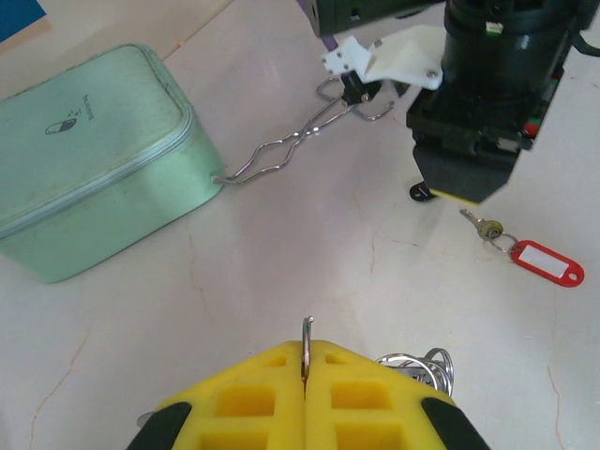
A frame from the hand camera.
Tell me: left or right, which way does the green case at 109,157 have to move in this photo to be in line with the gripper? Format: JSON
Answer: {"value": "right"}
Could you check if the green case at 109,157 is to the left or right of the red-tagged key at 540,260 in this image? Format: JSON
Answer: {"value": "left"}
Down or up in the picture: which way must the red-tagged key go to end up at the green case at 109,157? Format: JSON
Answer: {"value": "up"}
